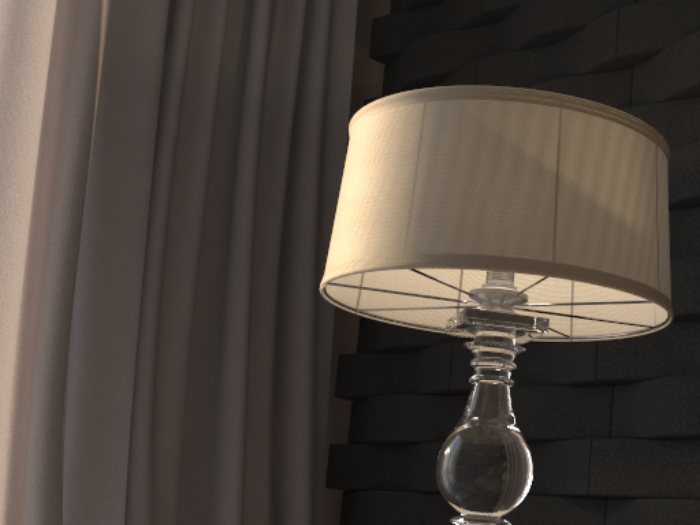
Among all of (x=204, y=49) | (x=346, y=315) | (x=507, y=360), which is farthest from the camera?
(x=346, y=315)

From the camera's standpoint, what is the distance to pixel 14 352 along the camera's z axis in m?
2.26

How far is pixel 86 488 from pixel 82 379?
0.21 metres

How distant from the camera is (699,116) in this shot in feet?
6.65

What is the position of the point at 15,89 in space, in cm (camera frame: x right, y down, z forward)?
(-60, -31, 235)

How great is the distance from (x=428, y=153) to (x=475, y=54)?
121 cm

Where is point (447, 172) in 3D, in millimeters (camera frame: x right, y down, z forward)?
(115, -105, 1415)

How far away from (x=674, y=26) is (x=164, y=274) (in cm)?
113

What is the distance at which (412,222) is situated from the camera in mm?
1416

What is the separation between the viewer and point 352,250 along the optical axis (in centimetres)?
148

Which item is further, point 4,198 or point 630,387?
point 4,198

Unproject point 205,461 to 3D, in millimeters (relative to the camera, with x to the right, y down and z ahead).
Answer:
(-292, 409, 2529)

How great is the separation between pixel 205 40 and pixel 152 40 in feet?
0.58

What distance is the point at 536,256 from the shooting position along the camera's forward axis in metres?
1.37

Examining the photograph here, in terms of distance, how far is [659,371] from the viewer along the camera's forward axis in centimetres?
196

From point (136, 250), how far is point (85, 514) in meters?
0.51

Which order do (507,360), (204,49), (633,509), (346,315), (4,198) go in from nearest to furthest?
1. (507,360)
2. (633,509)
3. (4,198)
4. (204,49)
5. (346,315)

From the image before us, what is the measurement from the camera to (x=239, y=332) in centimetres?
254

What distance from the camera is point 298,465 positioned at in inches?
103

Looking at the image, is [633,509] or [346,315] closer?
[633,509]

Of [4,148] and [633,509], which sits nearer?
[633,509]

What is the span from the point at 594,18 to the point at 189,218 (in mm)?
925

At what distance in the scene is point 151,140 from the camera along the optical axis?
2512 millimetres
